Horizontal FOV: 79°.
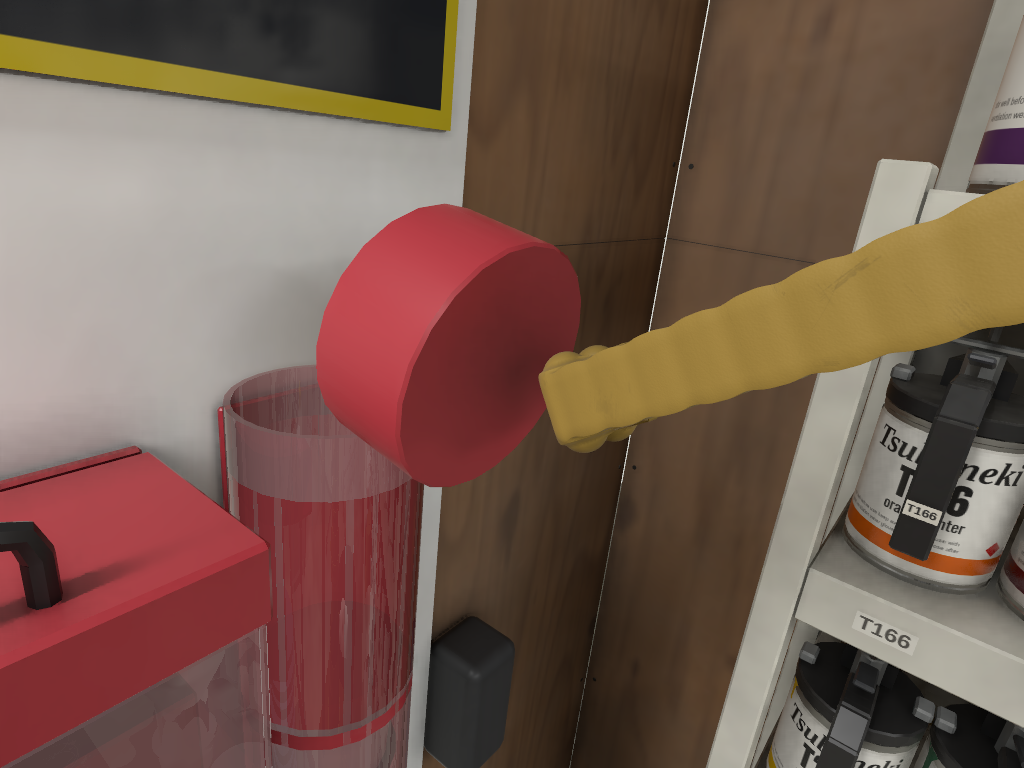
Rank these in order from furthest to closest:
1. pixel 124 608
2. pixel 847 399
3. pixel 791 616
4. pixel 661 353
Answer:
pixel 791 616
pixel 847 399
pixel 124 608
pixel 661 353

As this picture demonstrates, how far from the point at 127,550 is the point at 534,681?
0.851 m

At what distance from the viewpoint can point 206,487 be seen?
429 mm

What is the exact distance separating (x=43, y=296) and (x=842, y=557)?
1.859 ft

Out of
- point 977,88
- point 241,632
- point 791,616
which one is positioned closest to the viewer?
point 241,632

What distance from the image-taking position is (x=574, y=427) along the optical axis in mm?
248

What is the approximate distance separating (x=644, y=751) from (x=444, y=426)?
110.8cm

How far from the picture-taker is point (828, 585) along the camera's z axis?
474mm

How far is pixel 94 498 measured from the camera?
323 millimetres

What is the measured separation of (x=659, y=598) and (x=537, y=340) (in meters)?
0.860

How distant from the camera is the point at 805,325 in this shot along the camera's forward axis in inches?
6.68

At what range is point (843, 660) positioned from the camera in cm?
58.3

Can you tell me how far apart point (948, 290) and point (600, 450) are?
81.6 centimetres

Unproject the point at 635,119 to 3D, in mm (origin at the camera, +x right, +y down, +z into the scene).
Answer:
(149, -319, 754)

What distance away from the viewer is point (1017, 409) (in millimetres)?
451

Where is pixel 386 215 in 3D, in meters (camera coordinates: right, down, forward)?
(-0.097, -0.130, 0.483)

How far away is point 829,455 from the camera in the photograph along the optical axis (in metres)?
0.450

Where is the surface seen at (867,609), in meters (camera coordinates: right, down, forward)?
(0.261, 0.166, 0.460)

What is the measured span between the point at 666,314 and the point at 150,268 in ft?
2.386

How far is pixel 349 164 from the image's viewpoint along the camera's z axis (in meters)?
0.444

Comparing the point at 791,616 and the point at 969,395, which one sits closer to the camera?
the point at 969,395

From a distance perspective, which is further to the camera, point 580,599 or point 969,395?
point 580,599

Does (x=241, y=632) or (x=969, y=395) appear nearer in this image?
(x=241, y=632)
